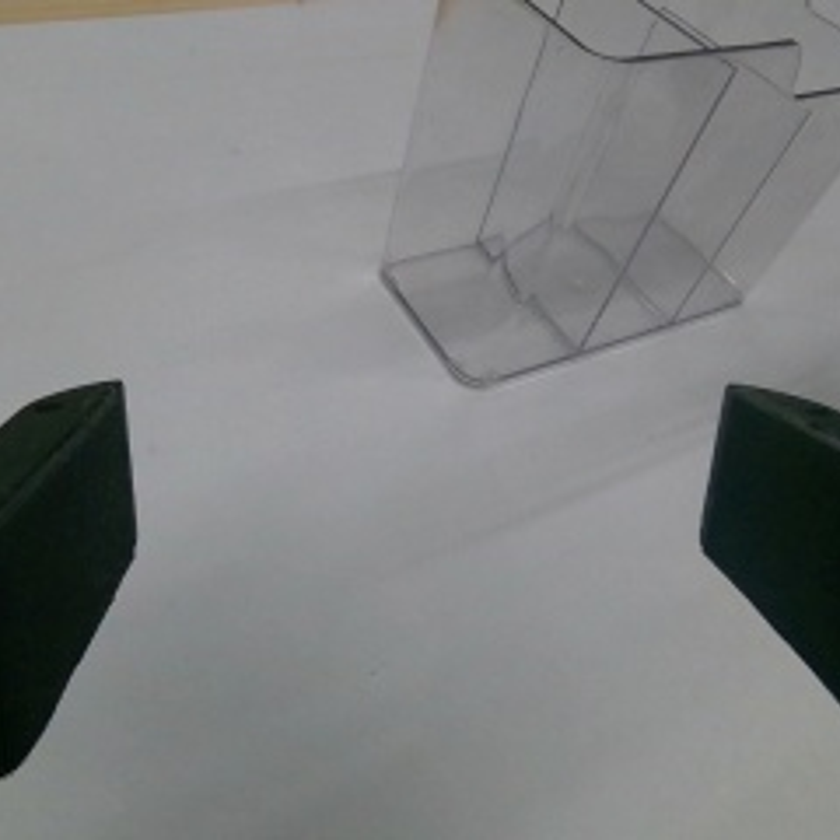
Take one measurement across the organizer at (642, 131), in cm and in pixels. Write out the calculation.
True size ≈ 13.0 cm
Edge pixels: (400, 192), (824, 192)
Apparent size = 824 - 400 = 424 px
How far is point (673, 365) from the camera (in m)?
0.248
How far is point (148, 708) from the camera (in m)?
0.154
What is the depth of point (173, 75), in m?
0.311
